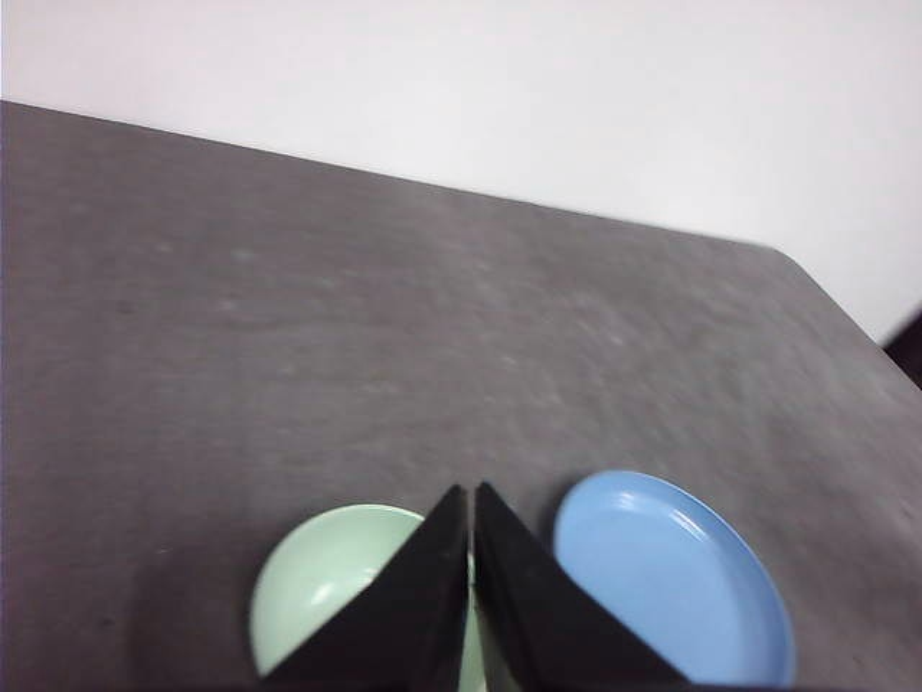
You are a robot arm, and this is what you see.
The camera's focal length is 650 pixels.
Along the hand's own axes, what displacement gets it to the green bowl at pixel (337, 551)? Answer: Roughly 82 millimetres left, 183 millimetres down and 222 millimetres forward.
